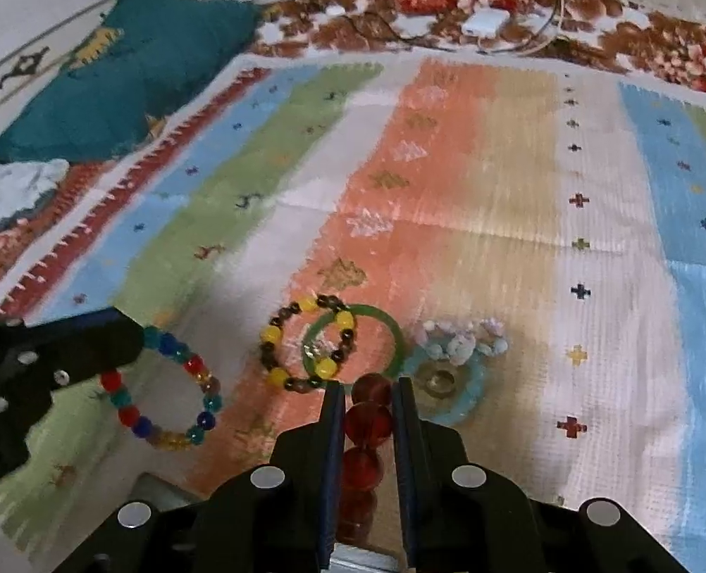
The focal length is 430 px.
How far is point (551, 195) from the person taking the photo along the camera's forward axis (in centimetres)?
38.6

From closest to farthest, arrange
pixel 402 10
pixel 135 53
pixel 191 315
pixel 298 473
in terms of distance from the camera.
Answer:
pixel 298 473, pixel 191 315, pixel 135 53, pixel 402 10

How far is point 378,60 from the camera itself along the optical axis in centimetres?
67.4

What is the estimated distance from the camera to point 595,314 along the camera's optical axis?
0.288m

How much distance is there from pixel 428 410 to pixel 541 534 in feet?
0.674

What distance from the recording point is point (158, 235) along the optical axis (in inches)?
17.50

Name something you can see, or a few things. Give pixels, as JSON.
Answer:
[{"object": "multicoloured bead bracelet", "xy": [164, 387]}]

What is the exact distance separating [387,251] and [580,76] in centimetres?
48.2

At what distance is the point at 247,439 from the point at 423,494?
0.222 metres

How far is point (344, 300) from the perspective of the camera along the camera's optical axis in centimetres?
33.9

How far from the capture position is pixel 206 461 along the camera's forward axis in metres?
0.262

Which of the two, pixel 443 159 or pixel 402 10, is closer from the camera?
pixel 443 159

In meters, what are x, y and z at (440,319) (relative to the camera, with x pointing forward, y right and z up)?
(0.313, 0.064, -0.024)

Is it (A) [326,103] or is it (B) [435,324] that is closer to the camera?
(B) [435,324]

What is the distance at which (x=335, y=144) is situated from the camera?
19.78 inches

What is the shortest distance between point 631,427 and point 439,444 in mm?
213

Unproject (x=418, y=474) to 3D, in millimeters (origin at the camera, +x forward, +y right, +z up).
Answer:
(79, 13, -37)

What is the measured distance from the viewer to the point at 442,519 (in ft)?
0.227
